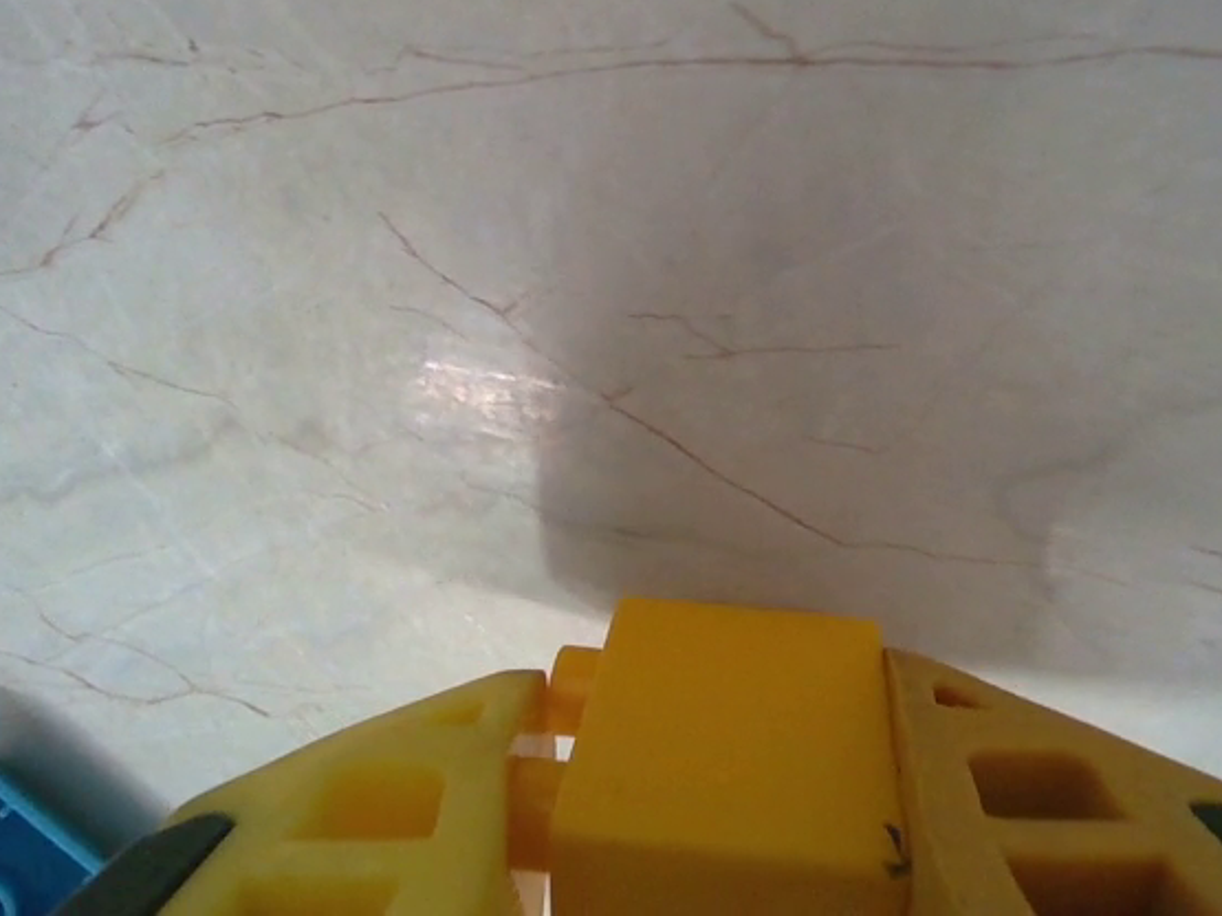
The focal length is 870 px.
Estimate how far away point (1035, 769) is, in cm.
6.9
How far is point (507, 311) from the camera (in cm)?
9.2
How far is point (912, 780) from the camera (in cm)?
6.8
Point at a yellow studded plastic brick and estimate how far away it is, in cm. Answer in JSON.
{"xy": [729, 784], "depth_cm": 7.1}
